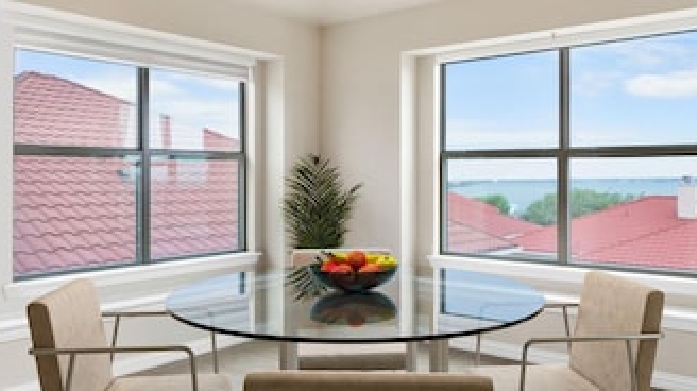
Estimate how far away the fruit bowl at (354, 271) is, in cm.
234.8
